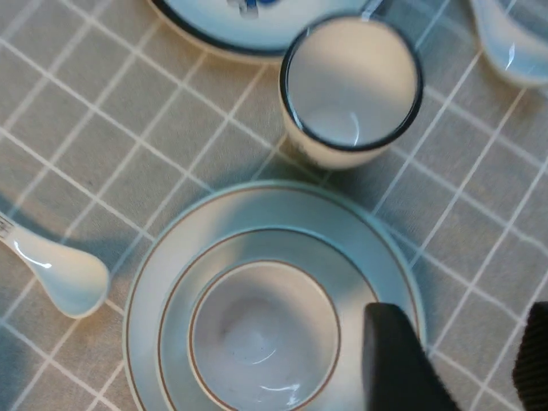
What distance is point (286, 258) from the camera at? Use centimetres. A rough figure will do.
Around 30 cm
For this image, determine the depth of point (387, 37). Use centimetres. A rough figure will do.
Around 28 cm
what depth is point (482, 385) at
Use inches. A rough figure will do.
Around 13 in
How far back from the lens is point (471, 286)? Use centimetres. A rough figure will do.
Around 33 cm
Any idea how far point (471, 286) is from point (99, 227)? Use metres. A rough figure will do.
Around 0.24 m
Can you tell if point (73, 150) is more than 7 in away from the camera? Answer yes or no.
Yes
